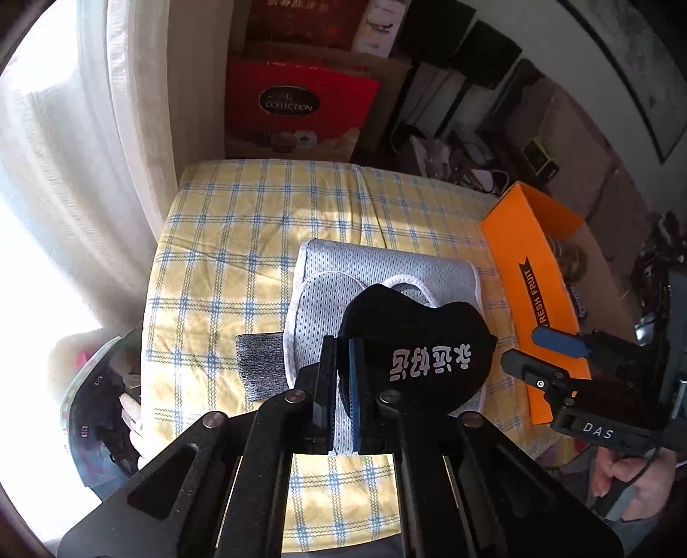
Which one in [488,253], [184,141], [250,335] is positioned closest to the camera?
[250,335]

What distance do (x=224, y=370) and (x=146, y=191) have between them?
0.642 ft

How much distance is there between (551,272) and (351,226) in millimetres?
224

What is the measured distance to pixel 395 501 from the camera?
0.150 m

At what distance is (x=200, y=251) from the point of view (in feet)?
0.709

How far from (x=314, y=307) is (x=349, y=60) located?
0.519 metres

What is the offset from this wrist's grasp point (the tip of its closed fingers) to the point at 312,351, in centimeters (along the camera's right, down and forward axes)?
(-2.0, 2.0, 5.8)

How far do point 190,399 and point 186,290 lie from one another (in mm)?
90

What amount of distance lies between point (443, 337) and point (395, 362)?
54 mm

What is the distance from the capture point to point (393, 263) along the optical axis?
23.0cm

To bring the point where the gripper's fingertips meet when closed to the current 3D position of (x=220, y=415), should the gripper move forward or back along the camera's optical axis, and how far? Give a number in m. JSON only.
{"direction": "back", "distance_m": 0.066}

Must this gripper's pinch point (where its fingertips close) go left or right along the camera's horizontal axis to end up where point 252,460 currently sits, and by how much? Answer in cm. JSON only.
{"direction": "left", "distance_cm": 2.0}

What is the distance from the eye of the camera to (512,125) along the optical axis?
2.478 feet

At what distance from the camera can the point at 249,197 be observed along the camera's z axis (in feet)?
0.854

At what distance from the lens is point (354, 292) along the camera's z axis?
0.680 feet

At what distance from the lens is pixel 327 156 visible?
1.820 ft

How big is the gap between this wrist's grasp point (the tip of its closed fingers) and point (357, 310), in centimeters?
2.4

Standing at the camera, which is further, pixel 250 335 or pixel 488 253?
pixel 488 253

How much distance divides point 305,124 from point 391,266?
403 mm

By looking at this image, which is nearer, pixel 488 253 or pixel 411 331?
pixel 411 331

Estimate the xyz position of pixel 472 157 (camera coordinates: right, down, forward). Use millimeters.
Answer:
(469, -423, 792)

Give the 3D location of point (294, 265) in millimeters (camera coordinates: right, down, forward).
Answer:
(-41, -10, 235)

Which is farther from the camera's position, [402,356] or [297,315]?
[297,315]

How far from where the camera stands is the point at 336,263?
21.8 centimetres

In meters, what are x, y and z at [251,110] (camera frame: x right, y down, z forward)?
(-0.173, -0.320, 0.420)

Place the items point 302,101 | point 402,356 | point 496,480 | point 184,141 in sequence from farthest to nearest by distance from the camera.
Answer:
point 302,101
point 184,141
point 402,356
point 496,480

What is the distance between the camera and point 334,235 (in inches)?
10.32
